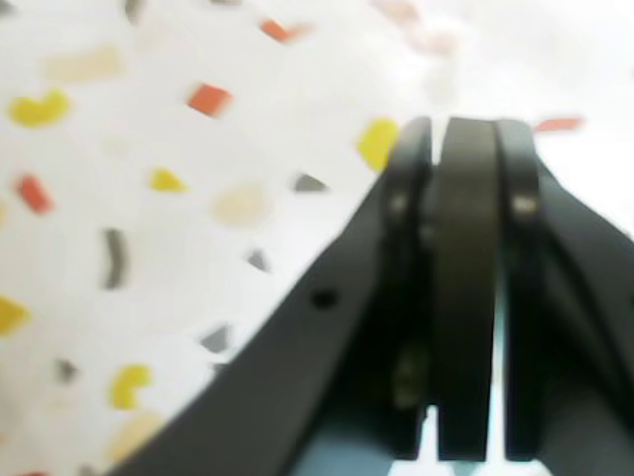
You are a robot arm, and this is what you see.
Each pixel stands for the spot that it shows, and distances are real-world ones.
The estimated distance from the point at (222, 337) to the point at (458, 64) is 84 mm.
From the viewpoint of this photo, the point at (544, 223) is 92 mm away.
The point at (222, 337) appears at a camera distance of 192 mm.
